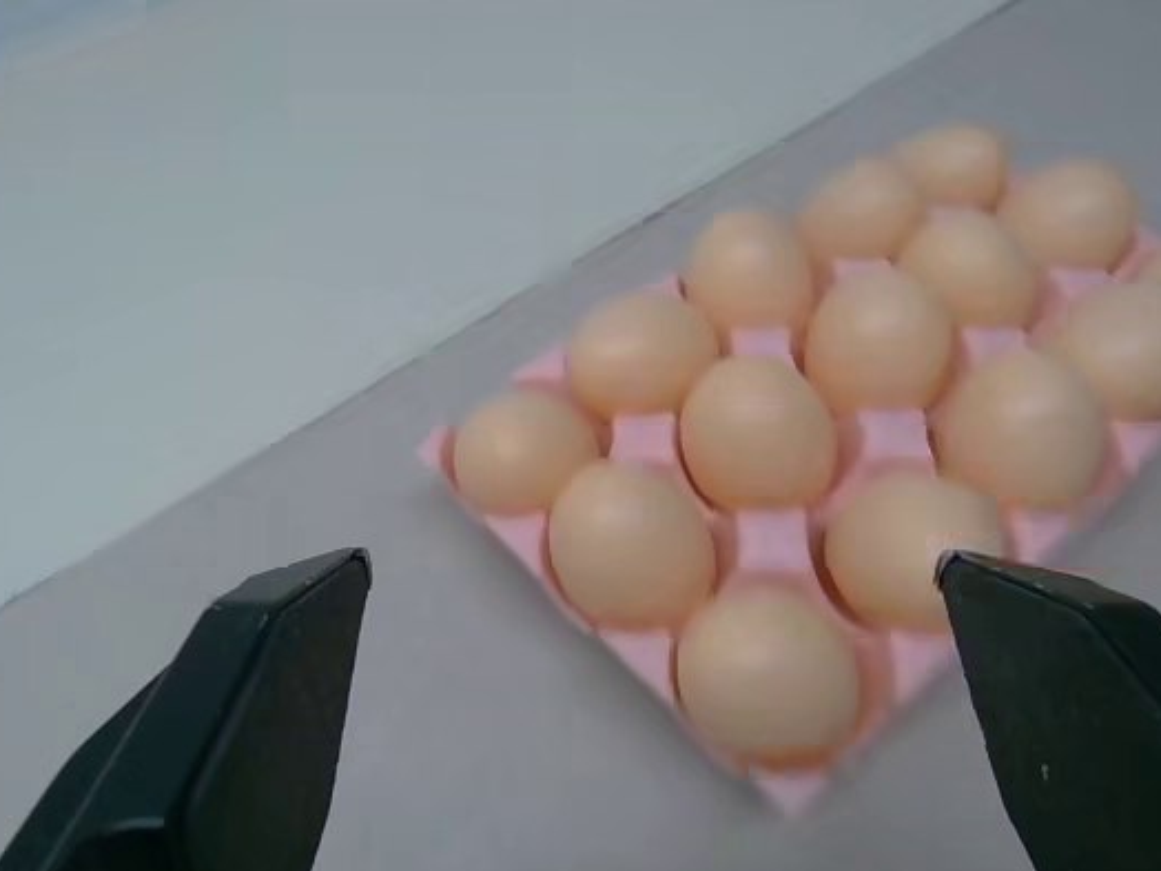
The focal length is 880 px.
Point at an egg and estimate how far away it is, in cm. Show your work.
Position in the image: (628, 533)
Opposite edges: (548, 544), (712, 544)
Apparent size = 712 − 548 = 164 px
True size ≈ 3.8 cm
Distance = focal length × true size / apparent size = 880 × 3.8 / 164 = 20.4 cm
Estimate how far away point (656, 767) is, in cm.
20.0
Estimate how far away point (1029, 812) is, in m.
0.084
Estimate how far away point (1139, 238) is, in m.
0.254
